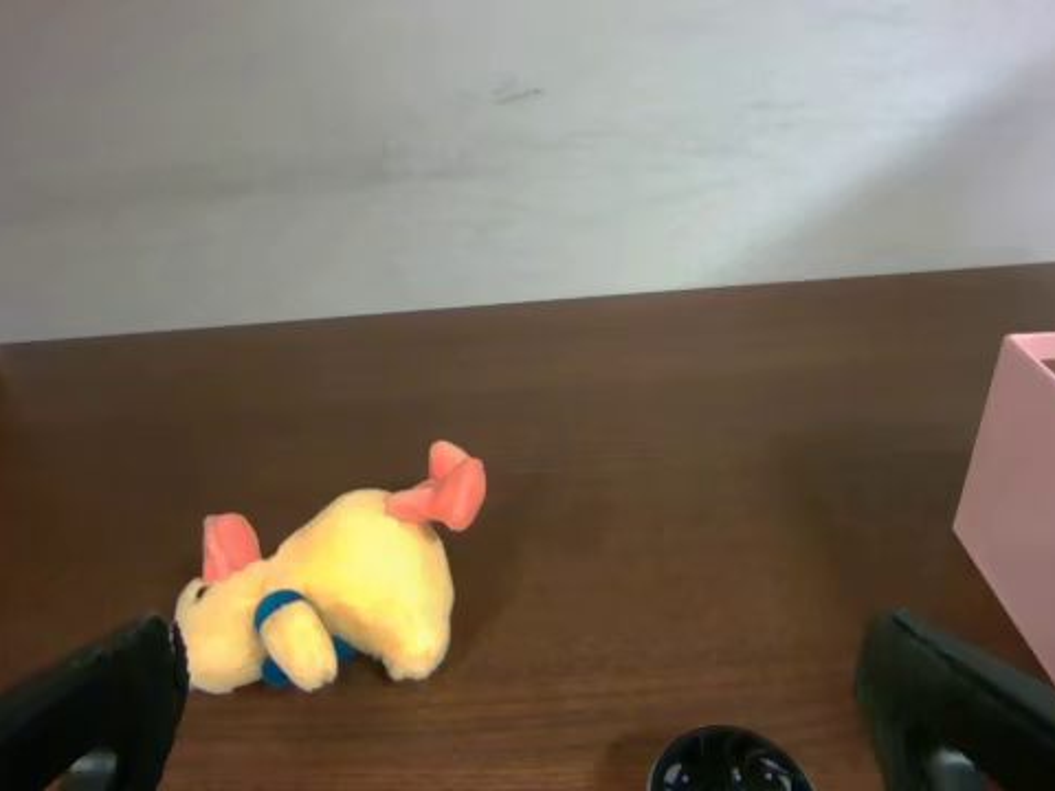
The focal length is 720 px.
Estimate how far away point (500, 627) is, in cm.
31.5
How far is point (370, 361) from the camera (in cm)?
55.9
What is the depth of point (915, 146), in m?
0.547
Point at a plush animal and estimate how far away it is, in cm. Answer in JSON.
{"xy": [350, 594], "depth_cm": 28.3}
